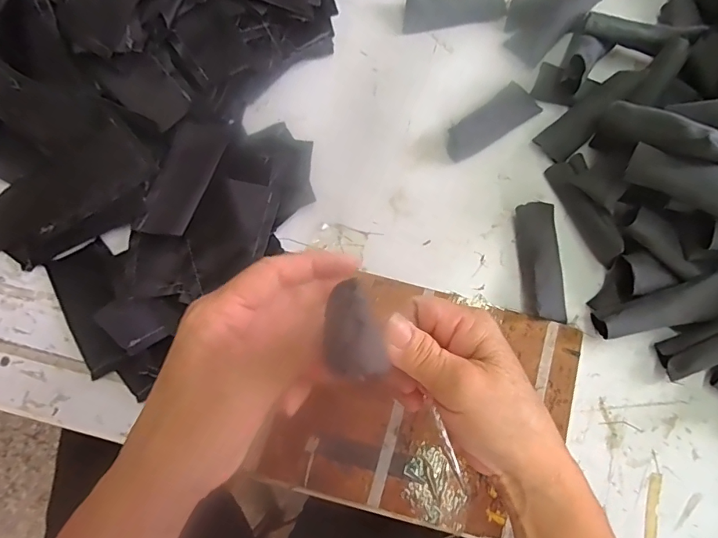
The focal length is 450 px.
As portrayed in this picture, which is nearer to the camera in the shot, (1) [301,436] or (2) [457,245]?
(1) [301,436]

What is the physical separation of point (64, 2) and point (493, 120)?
372 mm

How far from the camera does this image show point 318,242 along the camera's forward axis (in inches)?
16.18

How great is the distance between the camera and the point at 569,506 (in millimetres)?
204

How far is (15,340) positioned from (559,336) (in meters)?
0.46

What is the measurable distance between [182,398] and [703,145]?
35.0 cm

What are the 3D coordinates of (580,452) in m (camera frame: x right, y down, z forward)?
(0.181, 0.150, 0.341)

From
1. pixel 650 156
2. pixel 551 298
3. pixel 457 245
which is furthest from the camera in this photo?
pixel 457 245

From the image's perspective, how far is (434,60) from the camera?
47.6 cm

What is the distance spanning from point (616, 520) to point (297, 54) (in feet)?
1.66

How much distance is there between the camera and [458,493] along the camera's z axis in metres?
0.33

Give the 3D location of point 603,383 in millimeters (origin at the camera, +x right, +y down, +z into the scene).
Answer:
(208, 97, 357)

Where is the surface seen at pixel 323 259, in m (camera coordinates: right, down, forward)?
(-0.016, -0.004, 0.222)

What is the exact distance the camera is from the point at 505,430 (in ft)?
0.66

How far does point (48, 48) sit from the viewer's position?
408mm

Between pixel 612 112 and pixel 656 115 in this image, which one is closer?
pixel 656 115

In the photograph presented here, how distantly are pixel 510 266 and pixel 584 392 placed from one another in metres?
0.12

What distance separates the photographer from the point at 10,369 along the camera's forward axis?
403 mm

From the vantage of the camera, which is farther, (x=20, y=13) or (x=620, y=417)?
(x=20, y=13)

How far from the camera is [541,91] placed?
18.09 inches

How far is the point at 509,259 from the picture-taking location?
39.8 centimetres

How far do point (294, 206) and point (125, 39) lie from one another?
185 mm

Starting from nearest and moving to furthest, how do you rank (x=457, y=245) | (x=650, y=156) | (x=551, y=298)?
(x=650, y=156)
(x=551, y=298)
(x=457, y=245)
